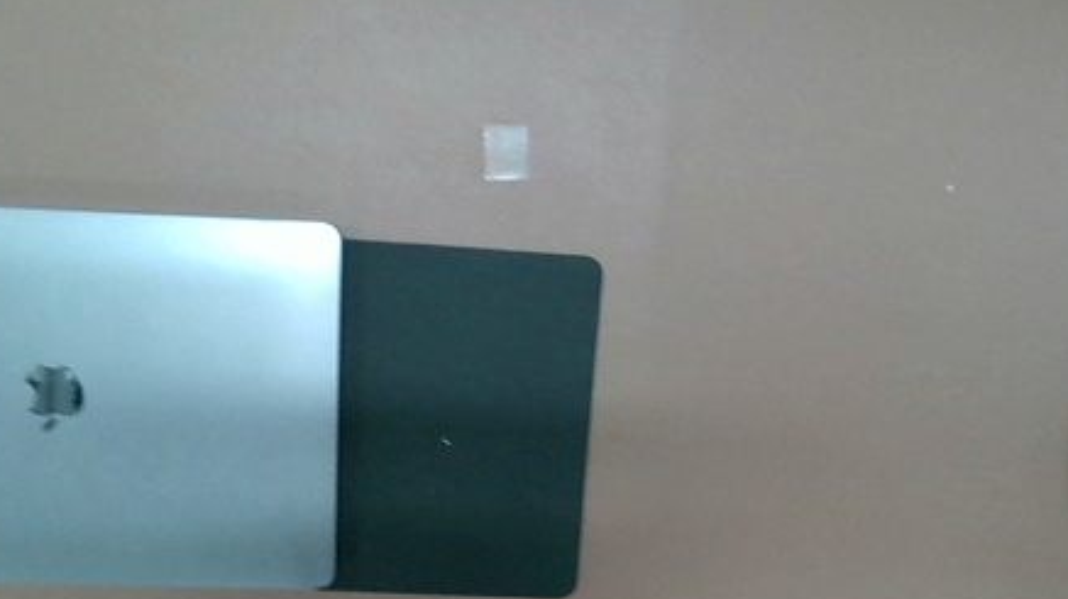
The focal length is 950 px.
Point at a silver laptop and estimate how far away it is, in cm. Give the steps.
Position in the image: (20, 397)
Edges: (43, 581), (48, 211)
Apparent span = sqrt((48 - 43)**2 + (581 - 211)**2) = 370 px
Physical span ~ 20.7 cm
Distance = focal length * physical span / apparent span = 950 * 20.7 / 370 = 53.1 cm
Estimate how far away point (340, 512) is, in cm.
55.4
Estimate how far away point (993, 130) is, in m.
0.556
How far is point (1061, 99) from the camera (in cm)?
55.7
